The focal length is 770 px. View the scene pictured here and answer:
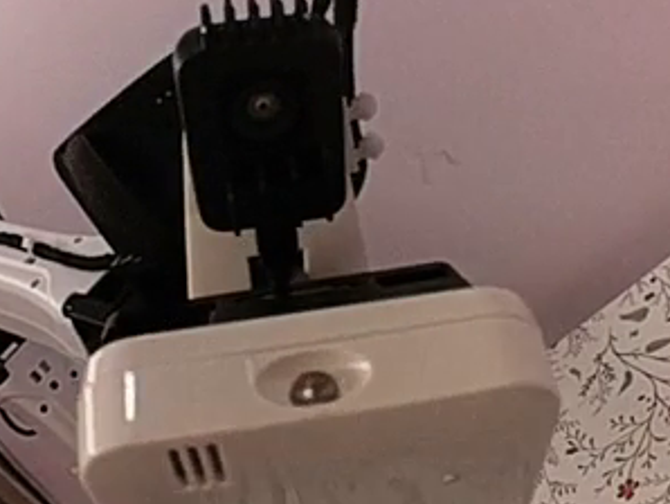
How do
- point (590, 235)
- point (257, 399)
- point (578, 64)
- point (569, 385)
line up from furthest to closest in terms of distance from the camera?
point (590, 235) > point (578, 64) > point (569, 385) > point (257, 399)

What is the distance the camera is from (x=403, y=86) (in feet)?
2.285

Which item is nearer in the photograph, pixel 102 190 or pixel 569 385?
pixel 102 190

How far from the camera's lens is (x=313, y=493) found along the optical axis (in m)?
0.086

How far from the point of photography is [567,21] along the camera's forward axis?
0.686 m

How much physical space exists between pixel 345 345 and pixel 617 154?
27.89 inches

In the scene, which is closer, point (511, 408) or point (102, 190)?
point (511, 408)

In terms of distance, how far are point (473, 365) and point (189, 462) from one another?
3.2cm

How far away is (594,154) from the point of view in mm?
724

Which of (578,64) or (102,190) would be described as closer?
(102,190)

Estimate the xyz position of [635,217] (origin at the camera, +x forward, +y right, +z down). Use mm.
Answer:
(744, 307, -36)

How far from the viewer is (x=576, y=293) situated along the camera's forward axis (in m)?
0.763

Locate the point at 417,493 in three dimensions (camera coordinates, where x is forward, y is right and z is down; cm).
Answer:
(8.9, 1.0, 2.9)

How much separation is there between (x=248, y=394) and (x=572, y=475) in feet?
1.773

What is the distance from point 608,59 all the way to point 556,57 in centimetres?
5.4

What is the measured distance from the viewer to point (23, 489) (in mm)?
791

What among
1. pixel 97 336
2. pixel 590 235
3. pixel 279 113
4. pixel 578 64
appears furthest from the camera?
pixel 590 235

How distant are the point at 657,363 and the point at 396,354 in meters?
0.578

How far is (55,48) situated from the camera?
0.665 meters

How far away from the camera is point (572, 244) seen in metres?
0.749

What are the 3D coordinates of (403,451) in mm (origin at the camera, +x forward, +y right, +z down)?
(83, 7, 22)

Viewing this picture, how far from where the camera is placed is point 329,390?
80 mm

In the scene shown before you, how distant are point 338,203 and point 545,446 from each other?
104 mm
